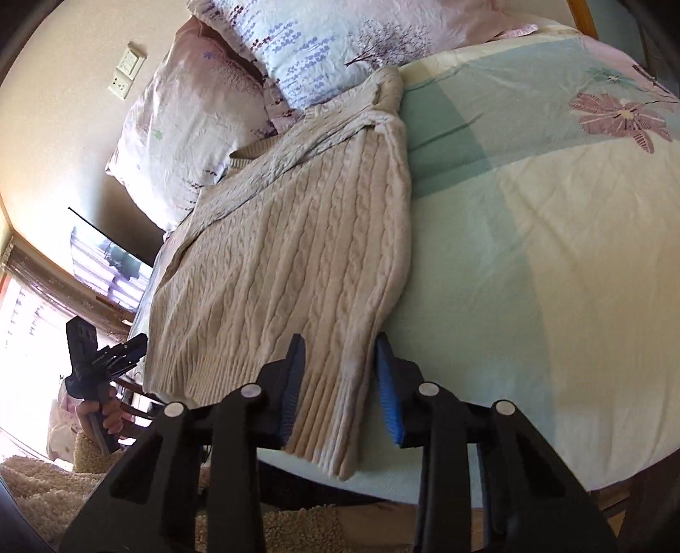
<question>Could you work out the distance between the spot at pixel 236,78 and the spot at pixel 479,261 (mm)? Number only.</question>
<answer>517</answer>
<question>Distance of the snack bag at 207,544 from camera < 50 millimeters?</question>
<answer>Snack bag not found.</answer>
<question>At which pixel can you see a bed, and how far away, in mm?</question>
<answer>531,255, 100 millimeters</answer>
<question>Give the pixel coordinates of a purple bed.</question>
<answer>No purple bed visible.</answer>
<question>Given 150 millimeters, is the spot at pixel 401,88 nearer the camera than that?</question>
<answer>No.</answer>
